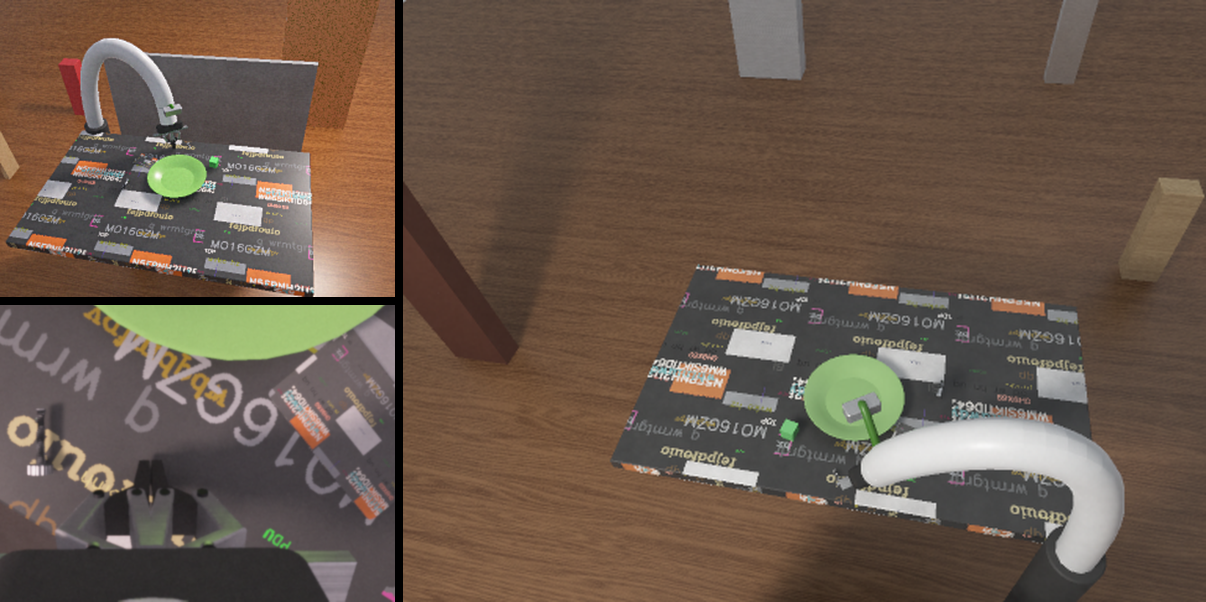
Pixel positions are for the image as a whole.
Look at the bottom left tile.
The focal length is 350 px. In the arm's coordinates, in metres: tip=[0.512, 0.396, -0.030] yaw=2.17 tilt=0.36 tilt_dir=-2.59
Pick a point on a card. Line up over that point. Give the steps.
Card: at (358, 423)
Spot straight below the gripper: (150, 472)
Error right in the picture: about 0.106 m
Error up in the picture: about 0.024 m
Picture right, in the arm's axes = (cos(yaw), sin(yaw)) = (cos(2.17), sin(2.17)) = (-0.564, 0.826)
Picture up, in the arm's axes = (-sin(yaw), cos(yaw)) = (-0.826, -0.564)
Move = error right * picture right + error up * picture up = 0.106 * (-0.564, 0.826) + 0.024 * (-0.826, -0.564) = (-0.080, 0.074) m
Target = tip + move = (0.512, 0.396) + (-0.080, 0.074) = (0.432, 0.470) m
Length of the move = sqrt((-0.080)^2 + 0.074^2) = 0.109 m
Lined up to begin with (within 0.02 m)? 0.109 >= 0.02, so no
